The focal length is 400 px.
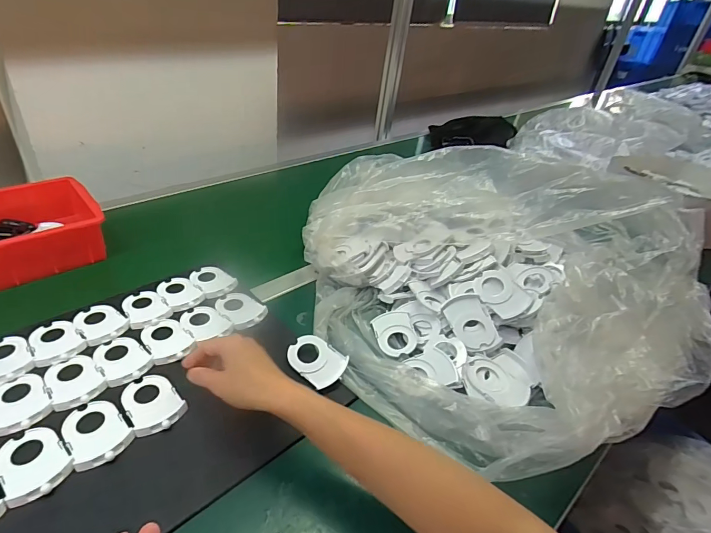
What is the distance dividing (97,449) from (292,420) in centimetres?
21.0

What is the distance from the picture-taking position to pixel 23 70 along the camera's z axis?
34.75 inches

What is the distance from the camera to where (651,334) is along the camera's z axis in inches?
20.71

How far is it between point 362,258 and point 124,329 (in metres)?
0.373

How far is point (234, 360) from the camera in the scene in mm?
415

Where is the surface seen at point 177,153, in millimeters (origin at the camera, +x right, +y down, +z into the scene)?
(-563, -356, 1219)

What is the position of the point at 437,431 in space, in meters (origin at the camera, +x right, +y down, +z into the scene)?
(0.091, 0.186, 0.470)

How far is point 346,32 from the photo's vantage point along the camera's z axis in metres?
1.938

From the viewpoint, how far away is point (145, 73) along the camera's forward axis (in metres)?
1.091

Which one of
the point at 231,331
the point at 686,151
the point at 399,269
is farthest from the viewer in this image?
the point at 686,151

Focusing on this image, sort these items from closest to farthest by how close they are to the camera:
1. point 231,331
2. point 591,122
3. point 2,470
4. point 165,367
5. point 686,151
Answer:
point 2,470, point 165,367, point 231,331, point 591,122, point 686,151

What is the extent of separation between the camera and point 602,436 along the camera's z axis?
415 mm

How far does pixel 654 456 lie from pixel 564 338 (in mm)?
462

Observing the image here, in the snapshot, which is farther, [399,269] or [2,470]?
[399,269]

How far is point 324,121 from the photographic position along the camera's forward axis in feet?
7.209

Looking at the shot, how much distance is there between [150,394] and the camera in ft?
1.503

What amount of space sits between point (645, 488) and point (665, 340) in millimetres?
446

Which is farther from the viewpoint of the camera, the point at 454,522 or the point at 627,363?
the point at 627,363

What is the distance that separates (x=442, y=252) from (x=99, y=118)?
100.7 centimetres

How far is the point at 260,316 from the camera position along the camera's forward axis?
58.5 cm

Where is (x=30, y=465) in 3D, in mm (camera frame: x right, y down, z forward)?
(-325, 199, 371)

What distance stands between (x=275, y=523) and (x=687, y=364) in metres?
0.473

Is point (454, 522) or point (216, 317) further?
point (216, 317)
